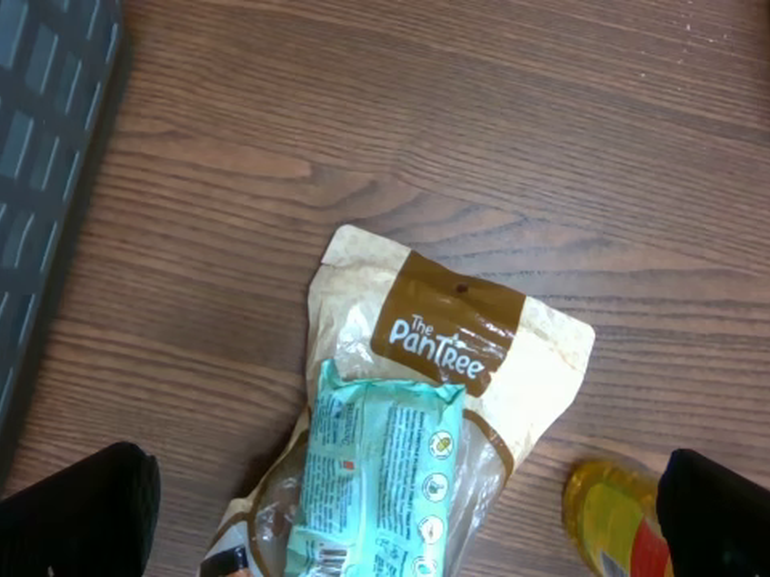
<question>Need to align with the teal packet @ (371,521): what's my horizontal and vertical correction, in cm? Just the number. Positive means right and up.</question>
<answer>[-1.3, -13.3]</answer>
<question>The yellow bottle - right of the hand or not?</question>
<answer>yes</answer>
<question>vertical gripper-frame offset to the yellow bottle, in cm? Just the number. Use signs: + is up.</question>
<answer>-13.9</answer>
